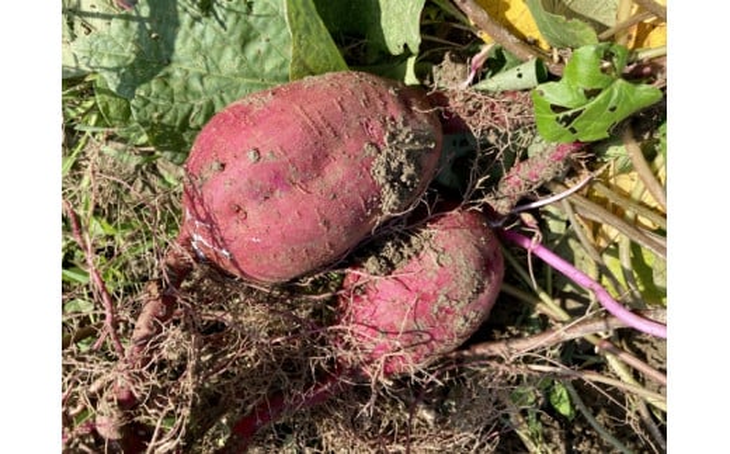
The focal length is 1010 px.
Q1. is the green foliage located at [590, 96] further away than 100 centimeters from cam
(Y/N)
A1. N

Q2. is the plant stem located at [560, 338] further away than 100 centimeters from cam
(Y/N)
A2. N

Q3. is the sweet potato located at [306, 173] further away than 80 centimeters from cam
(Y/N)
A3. N

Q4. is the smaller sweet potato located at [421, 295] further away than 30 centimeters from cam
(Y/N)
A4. Y

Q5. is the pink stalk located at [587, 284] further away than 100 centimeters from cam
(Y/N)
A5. N

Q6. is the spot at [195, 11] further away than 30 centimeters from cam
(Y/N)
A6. Y

